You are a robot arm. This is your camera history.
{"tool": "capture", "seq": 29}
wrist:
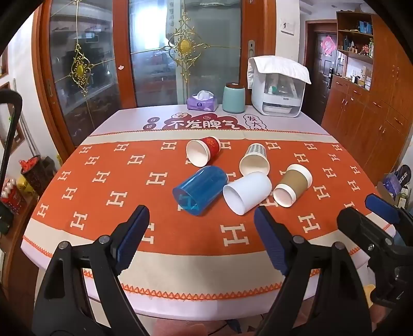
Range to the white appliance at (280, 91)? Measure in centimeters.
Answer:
66.2
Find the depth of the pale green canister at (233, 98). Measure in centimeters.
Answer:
70.1
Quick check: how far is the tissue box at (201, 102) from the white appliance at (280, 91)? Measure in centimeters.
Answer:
40.2
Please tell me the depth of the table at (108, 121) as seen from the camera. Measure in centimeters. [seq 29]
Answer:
71.0
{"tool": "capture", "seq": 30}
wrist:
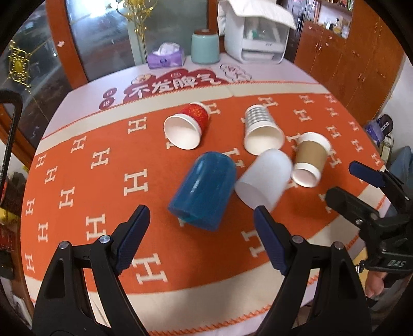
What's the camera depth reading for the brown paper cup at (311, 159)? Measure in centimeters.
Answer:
22.9
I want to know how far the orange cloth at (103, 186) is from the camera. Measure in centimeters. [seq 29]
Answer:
36.6
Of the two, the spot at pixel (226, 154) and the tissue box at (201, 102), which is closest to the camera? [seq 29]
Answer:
spot at pixel (226, 154)
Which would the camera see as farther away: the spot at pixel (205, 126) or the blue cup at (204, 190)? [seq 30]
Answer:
spot at pixel (205, 126)
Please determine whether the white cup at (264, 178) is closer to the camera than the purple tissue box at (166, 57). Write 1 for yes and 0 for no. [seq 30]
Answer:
1
